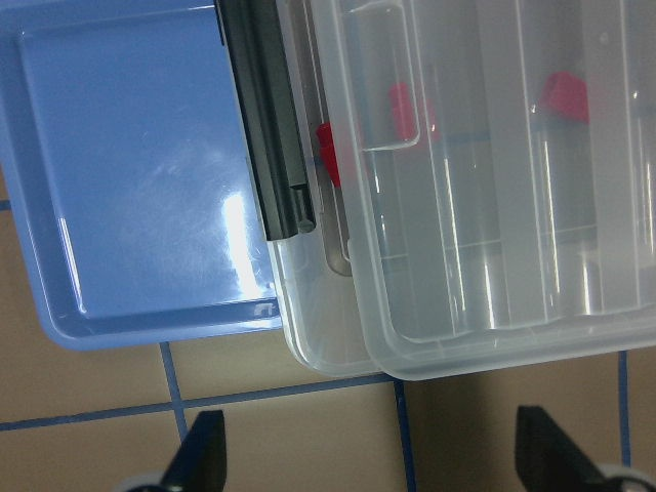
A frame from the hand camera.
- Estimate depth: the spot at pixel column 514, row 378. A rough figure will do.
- around 51cm
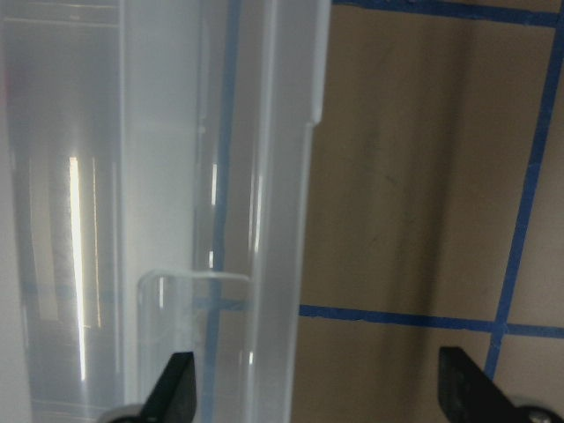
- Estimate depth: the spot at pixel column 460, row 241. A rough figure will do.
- around 33cm
